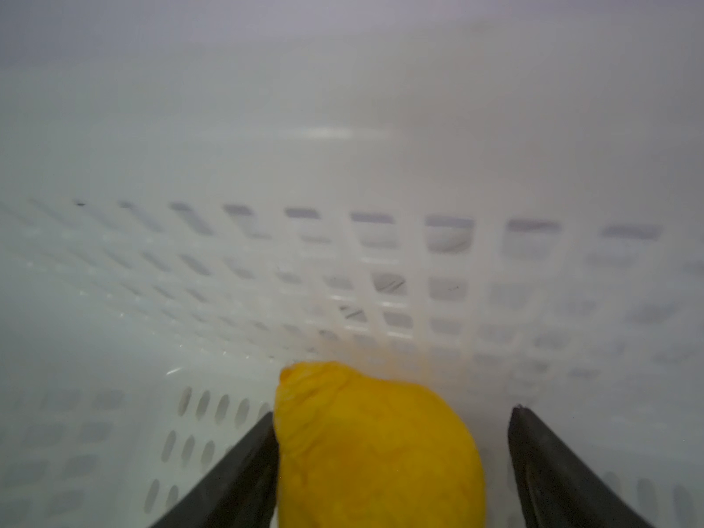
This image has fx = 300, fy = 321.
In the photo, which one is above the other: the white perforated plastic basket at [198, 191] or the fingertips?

The white perforated plastic basket at [198, 191]

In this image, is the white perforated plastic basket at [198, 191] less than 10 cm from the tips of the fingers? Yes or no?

Yes

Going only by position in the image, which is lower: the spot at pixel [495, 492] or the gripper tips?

The spot at pixel [495, 492]

